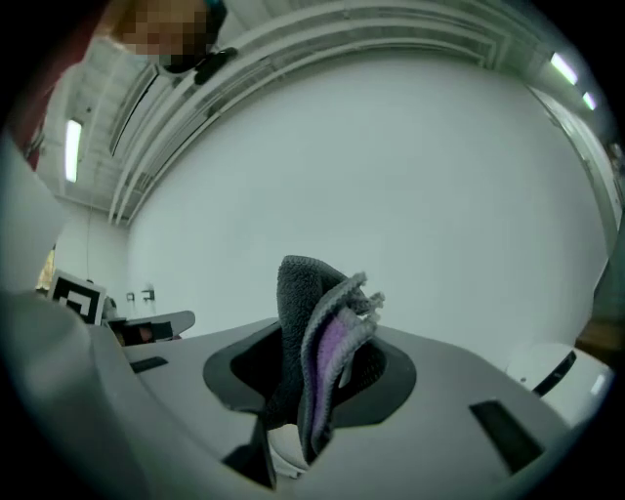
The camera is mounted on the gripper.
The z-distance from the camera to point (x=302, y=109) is 680 mm.
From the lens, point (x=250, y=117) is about 828 mm away.
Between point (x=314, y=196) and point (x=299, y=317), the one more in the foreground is point (x=299, y=317).
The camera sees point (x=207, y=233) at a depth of 720 mm.
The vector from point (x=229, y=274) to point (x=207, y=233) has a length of 307 mm.
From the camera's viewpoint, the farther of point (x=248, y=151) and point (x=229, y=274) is point (x=248, y=151).
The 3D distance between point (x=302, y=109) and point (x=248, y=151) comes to 405 mm.
